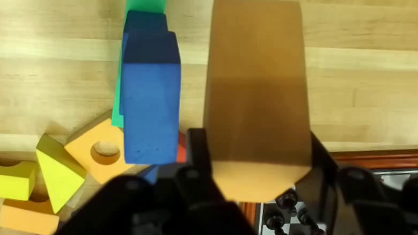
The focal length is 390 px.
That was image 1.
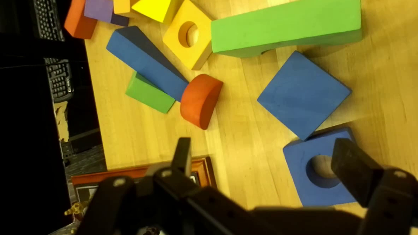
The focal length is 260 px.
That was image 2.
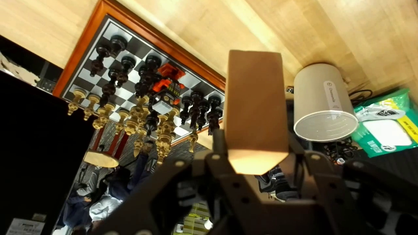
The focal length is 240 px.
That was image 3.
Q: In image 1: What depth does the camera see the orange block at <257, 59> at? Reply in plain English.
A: Judging by eye, the orange block at <257, 59> is 16.6 cm from the camera.
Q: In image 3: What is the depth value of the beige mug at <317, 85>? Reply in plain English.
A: The distance between the lens and the beige mug at <317, 85> is 42.1 cm.
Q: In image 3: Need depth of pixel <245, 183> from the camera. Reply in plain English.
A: The distance from the camera to pixel <245, 183> is 9.5 cm.
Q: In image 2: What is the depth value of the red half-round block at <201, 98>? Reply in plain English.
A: The camera is separated from the red half-round block at <201, 98> by 36.1 cm.
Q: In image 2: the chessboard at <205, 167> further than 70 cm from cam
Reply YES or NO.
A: NO
